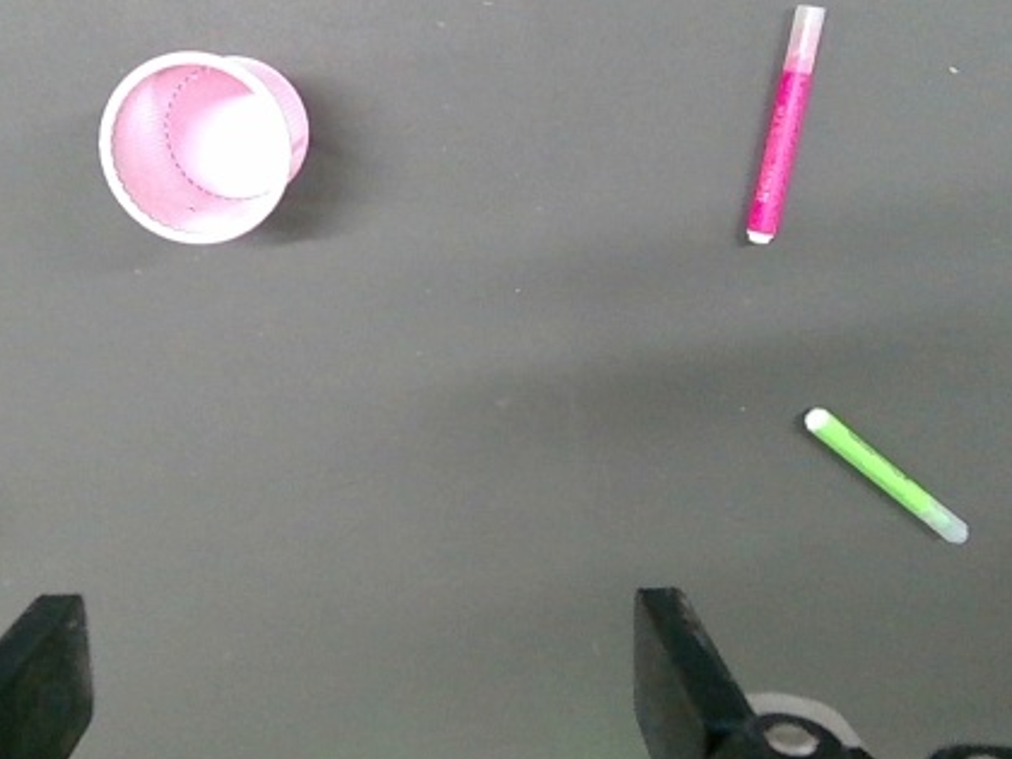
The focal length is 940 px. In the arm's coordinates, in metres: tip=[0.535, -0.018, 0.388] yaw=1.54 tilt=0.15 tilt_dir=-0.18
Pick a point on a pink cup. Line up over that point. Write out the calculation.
Pink cup: pixel (201, 145)
Going straight down, the gripper lands at: (421, 247)
Offset right in the image ≈ -0.124 m
Offset up in the image ≈ 0.062 m
Image right, in the arm's axes = (cos(yaw), sin(yaw)) = (cos(1.54), sin(1.54)) = (0.031, 1.000)
Image up, in the arm's axes = (-sin(yaw), cos(yaw)) = (-1.000, 0.031)
Move = offset right × image right + offset up × image up = -0.124 × (0.031, 1.000) + 0.062 × (-1.000, 0.031) = (-0.066, -0.122) m
Goal = tip + move = (0.535, -0.018) + (-0.066, -0.122) = (0.469, -0.140) m
Length of the move = √((-0.066)² + (-0.122)²) = 0.139 m
Lined up before moving (within 0.02 m)? 0.139 ≥ 0.02, so no
